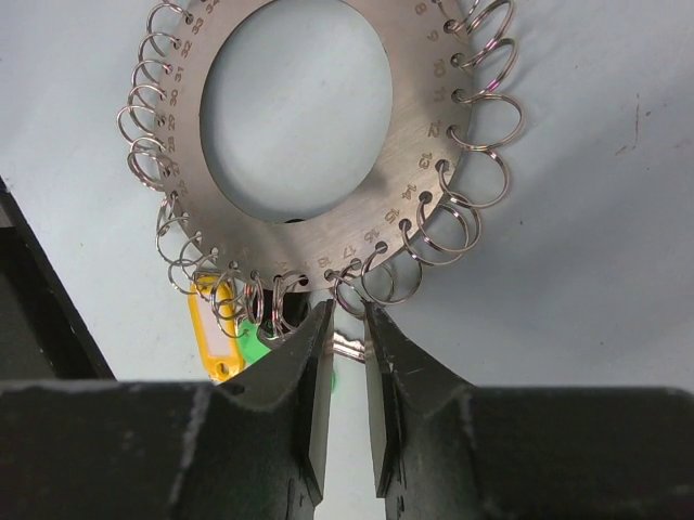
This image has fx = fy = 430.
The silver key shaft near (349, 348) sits 172 mm from the camera.
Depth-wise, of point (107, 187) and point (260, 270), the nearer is point (260, 270).
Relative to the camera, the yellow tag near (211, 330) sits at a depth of 199 mm.
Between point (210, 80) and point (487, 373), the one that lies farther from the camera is point (210, 80).
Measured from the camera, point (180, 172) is 195 mm away.
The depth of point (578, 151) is 137 mm.
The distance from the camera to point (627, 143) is 131 mm.
